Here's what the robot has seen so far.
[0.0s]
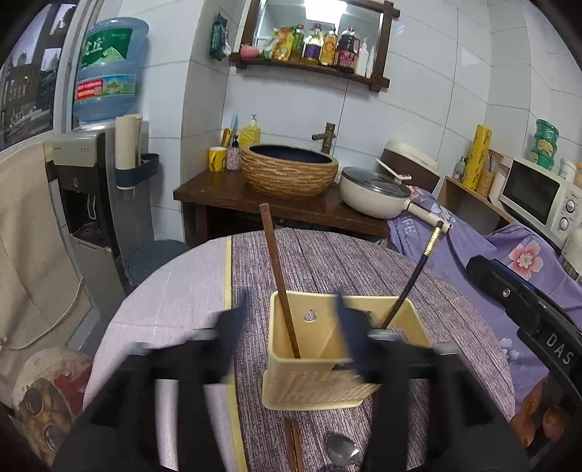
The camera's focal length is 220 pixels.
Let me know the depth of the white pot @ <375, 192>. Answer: Its depth is about 0.709 m.
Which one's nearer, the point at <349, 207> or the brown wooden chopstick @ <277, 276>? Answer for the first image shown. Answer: The brown wooden chopstick @ <277, 276> is nearer the lens.
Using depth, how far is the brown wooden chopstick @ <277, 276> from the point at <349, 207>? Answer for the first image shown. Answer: About 0.722 m, straight-line.
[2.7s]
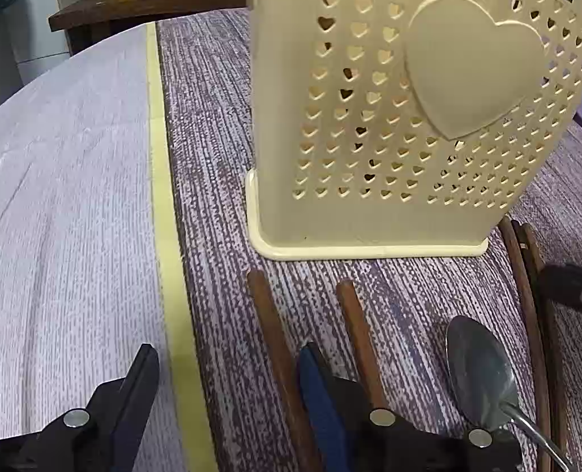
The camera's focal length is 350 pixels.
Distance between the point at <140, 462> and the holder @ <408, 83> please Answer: Around 0.151 m, point to point.
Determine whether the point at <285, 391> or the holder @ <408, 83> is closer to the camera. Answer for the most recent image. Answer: The holder @ <408, 83> is closer.
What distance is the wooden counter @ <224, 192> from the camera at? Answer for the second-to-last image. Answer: About 0.780 m.
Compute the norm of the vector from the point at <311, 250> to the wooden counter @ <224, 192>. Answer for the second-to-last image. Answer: Best guess: 0.423 m.
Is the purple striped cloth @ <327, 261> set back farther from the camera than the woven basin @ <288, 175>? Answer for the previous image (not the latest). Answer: no
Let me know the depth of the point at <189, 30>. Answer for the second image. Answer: Maybe 0.327 m.
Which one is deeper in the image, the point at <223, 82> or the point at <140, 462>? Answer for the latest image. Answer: Probably the point at <223, 82>.
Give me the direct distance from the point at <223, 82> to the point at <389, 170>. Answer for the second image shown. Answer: They're about 0.188 m apart.
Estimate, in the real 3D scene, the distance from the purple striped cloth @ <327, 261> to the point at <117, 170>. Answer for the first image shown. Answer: It comes to 0.692 m.
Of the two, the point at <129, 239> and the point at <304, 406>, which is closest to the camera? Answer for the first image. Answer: The point at <304, 406>, I think.
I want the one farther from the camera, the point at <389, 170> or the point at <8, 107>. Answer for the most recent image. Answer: The point at <8, 107> is further.
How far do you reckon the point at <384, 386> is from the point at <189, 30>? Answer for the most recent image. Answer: I'd say 0.379 m.
